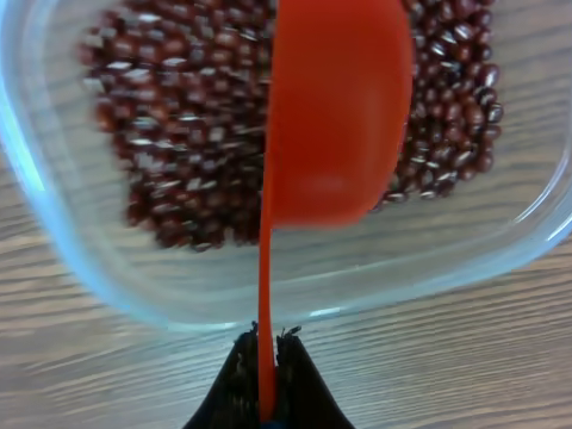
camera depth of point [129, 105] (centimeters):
13
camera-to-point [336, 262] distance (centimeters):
20
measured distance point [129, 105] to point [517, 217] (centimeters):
18
